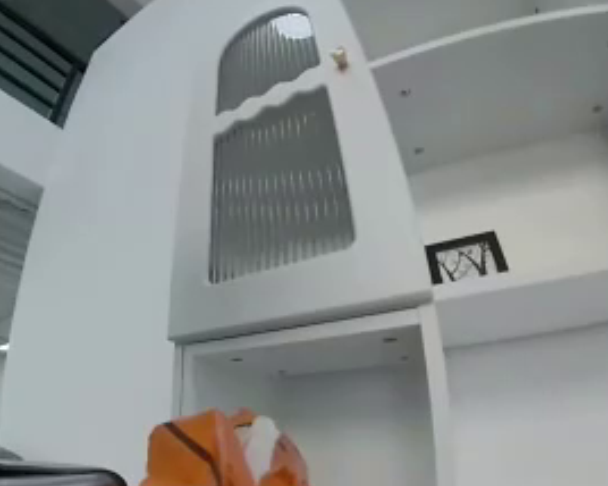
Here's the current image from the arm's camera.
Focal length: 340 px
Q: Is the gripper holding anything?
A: No gripper fingers can be clearly seen, so it isn't clear whether anything is held.
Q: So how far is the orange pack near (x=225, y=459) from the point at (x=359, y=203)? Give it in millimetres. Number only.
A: 280
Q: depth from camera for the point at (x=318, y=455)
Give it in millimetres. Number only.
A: 451
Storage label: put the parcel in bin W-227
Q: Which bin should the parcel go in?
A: W-227
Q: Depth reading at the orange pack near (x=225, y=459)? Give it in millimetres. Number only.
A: 102
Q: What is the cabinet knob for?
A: Opening the door
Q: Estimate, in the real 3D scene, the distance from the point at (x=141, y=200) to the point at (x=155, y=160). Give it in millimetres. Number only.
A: 150
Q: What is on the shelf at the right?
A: It is a black-framed picture of bare branches.
